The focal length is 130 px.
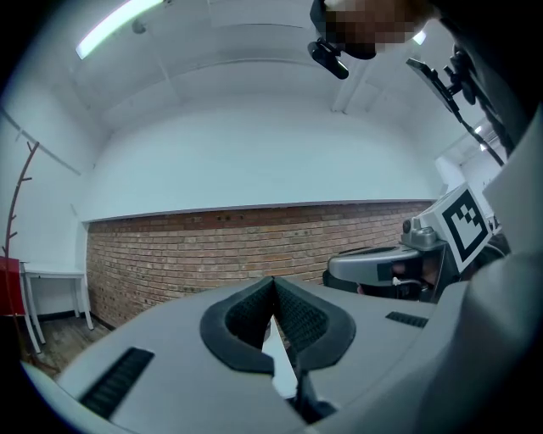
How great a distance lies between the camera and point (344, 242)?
1.074 meters

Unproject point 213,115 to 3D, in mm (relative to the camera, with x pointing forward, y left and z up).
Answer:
(1211, 697, 1175)

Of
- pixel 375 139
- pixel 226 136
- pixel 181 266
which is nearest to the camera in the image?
pixel 181 266

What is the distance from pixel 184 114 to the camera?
3.985 feet

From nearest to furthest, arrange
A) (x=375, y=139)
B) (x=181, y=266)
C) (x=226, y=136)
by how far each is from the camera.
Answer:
(x=181, y=266) < (x=226, y=136) < (x=375, y=139)

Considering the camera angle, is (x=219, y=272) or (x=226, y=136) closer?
(x=219, y=272)

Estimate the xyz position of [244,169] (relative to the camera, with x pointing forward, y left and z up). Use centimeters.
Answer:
(103.8, 23.5, 38.3)

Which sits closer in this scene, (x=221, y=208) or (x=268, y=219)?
(x=221, y=208)

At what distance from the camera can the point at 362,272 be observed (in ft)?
0.378

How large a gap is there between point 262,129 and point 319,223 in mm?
1099

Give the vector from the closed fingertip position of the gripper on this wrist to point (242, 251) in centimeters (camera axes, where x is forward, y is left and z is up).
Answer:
(88.8, 25.2, -23.8)

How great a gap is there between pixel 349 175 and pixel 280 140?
2.500 ft

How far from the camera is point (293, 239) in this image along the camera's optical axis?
3.452 feet

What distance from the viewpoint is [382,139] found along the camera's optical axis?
4.508ft

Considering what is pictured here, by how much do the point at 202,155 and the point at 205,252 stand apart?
2.872 feet

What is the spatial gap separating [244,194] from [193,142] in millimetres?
829

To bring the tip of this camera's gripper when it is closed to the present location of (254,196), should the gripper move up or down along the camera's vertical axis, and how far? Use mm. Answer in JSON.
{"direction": "up", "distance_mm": 201}

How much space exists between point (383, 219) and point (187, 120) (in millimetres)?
2564

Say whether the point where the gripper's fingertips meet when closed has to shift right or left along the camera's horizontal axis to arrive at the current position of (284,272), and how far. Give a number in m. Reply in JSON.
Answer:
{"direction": "right", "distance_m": 0.088}

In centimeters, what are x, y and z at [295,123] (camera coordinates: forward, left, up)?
(125.0, -25.8, 103.2)

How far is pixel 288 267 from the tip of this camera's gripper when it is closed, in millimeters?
956

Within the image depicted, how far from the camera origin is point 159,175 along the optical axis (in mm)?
973

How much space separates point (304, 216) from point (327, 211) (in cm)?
24.5

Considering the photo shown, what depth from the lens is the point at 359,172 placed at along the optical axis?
1141 millimetres

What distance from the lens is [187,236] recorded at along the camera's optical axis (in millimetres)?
996

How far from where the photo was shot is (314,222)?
110.6cm

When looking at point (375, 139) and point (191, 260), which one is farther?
point (375, 139)
